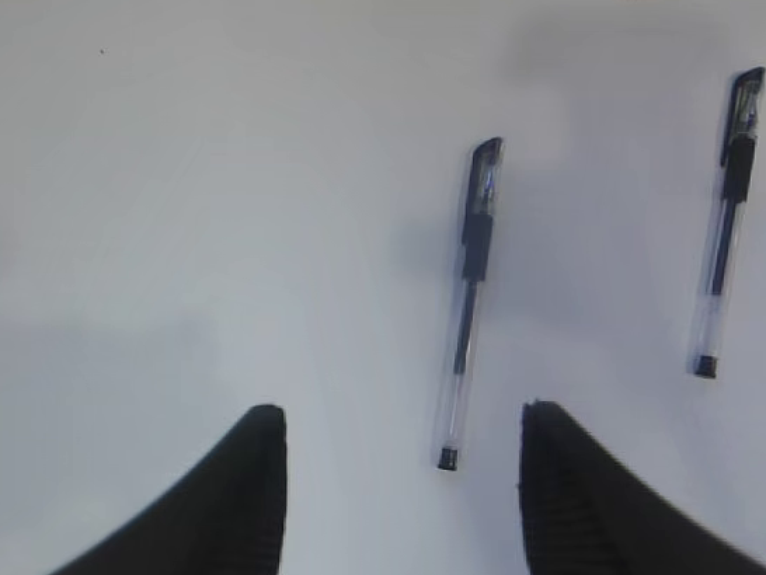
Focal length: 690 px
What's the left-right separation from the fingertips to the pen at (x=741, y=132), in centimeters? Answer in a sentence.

Compared with the fingertips, the pen at (x=741, y=132) sits off to the side by 15.9 centimeters right.

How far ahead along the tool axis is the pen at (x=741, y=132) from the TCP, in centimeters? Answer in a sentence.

Depth-wise, along the approach, the pen at (x=741, y=132) lies in front of the fingers by 22.5 centimeters.

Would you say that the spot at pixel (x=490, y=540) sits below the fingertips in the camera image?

Yes.

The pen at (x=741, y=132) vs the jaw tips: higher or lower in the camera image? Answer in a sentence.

The pen at (x=741, y=132) is higher in the camera image.

